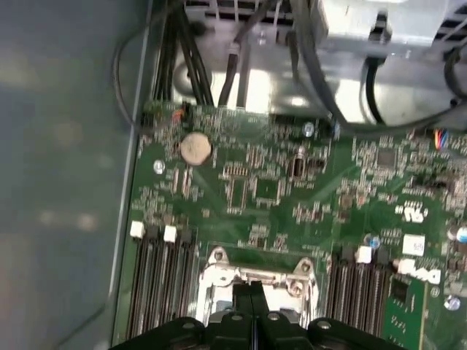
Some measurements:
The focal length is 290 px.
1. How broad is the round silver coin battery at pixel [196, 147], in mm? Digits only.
21
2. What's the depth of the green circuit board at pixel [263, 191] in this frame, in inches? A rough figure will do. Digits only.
7
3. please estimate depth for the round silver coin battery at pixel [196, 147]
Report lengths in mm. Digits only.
185
